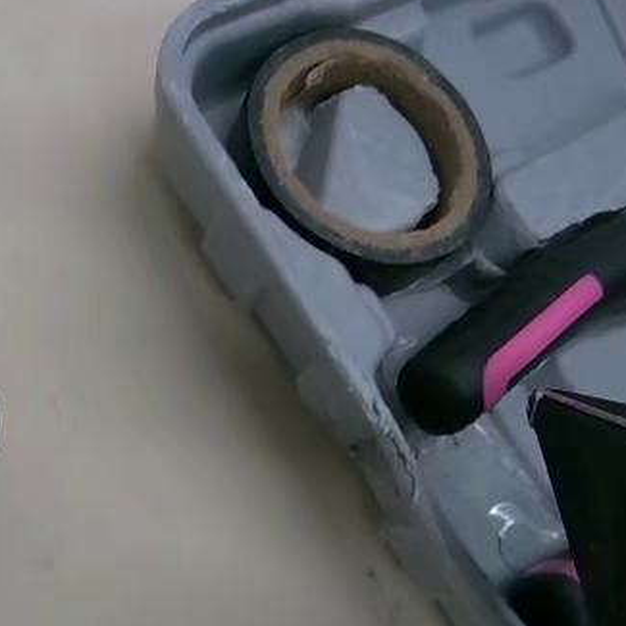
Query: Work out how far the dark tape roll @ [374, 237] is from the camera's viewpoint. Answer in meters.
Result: Roughly 0.115 meters.
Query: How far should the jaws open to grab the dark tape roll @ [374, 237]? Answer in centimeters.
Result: 4.2 centimeters
